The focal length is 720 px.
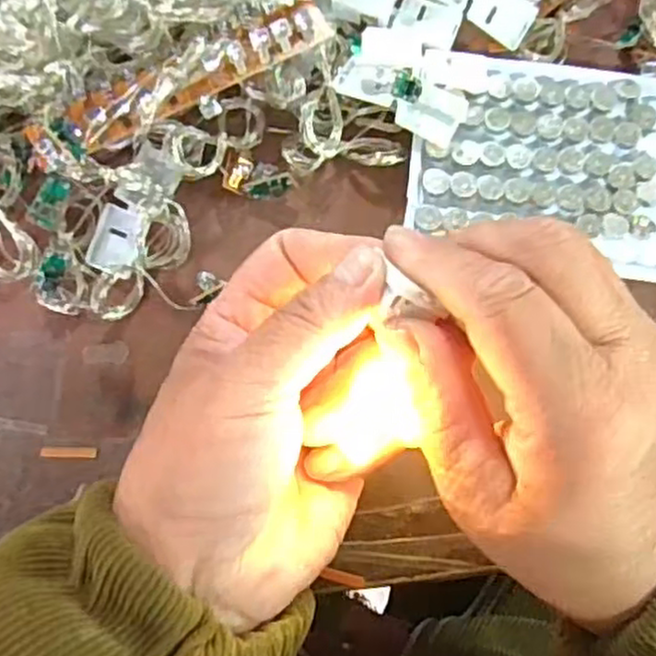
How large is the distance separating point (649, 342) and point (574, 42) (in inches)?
8.00

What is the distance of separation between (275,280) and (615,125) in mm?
177

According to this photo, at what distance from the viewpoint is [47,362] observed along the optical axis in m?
0.30

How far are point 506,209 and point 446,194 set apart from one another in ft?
0.09

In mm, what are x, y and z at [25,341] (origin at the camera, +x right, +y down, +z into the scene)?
(-124, 7, 306)

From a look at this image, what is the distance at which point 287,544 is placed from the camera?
8.09 inches

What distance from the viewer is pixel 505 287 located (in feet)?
0.59

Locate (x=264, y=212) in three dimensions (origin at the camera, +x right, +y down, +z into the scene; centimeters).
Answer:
(-2.6, -4.9, 31.7)

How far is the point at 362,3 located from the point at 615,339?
0.672ft

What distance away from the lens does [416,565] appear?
27.8 centimetres

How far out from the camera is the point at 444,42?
1.027 ft

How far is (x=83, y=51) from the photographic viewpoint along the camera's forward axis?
0.30 metres

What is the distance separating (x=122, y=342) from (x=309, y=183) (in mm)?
105

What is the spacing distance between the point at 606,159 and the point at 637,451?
175mm

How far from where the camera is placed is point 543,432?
172 millimetres

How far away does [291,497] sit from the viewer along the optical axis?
0.21 metres

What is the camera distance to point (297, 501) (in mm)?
212

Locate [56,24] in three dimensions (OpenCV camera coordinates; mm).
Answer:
(-103, -116, 292)
